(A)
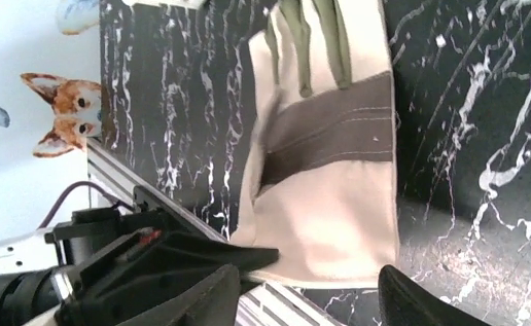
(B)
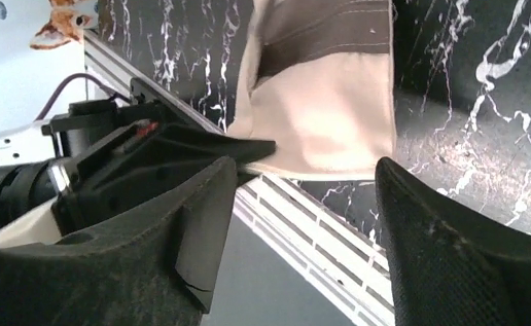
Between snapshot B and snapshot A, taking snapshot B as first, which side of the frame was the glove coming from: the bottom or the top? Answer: The top
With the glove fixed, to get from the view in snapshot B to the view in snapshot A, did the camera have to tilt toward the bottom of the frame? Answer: No
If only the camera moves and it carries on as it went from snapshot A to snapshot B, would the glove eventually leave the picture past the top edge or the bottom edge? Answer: The top edge
